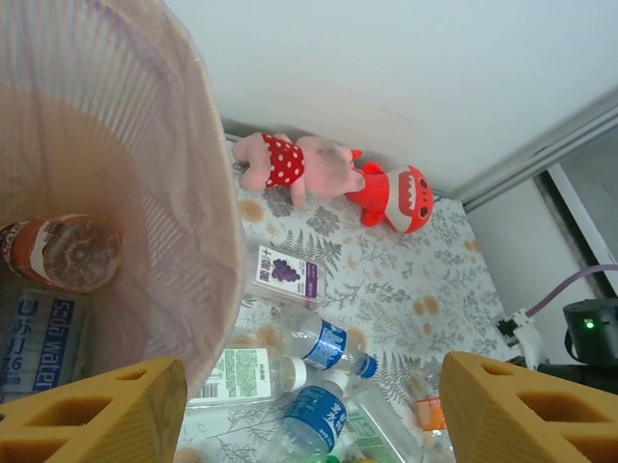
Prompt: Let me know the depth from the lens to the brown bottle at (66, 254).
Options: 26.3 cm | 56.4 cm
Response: 26.3 cm

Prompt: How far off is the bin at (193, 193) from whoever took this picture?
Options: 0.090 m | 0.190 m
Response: 0.190 m

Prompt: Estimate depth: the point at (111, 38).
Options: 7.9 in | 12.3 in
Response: 7.9 in

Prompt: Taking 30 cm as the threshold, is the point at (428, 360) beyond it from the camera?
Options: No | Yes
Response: Yes

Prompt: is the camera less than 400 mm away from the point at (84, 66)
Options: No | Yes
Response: Yes

